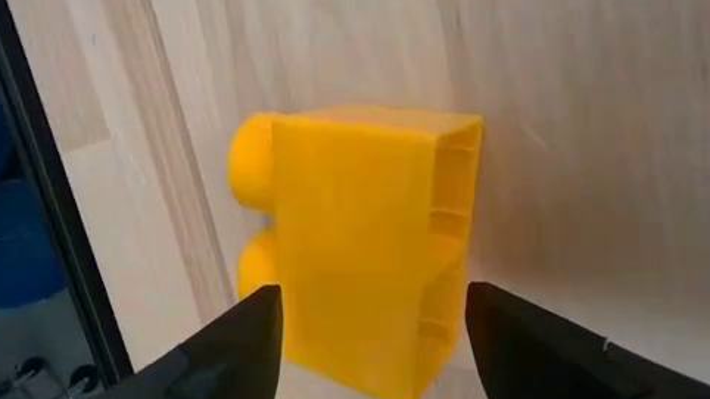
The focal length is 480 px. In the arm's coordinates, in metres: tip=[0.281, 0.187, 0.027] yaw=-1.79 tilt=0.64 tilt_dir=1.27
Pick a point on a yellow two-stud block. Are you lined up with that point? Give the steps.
Yellow two-stud block: at (363, 243)
Spot straight below the gripper: (376, 310)
Gap right in the image ≈ -0.001 m
Gap up in the image ≈ 0.017 m
Image right, in the arm's axes = (cos(yaw), sin(yaw)) = (cos(-1.79), sin(-1.79)) = (-0.217, -0.976)
Image up, in the arm's axes = (-sin(yaw), cos(yaw)) = (0.976, -0.217)
Move = gap right × image right + gap up × image up = -0.001 × (-0.217, -0.976) + 0.017 × (0.976, -0.217) = (0.017, -0.003) m
Target = tip + move = (0.281, 0.187) + (0.017, -0.003) = (0.298, 0.184) m
Distance to move = √(0.017² + (-0.003)²) = 0.017 m
Lined up (within 0.02 m)? 0.017 < 0.02, so yes
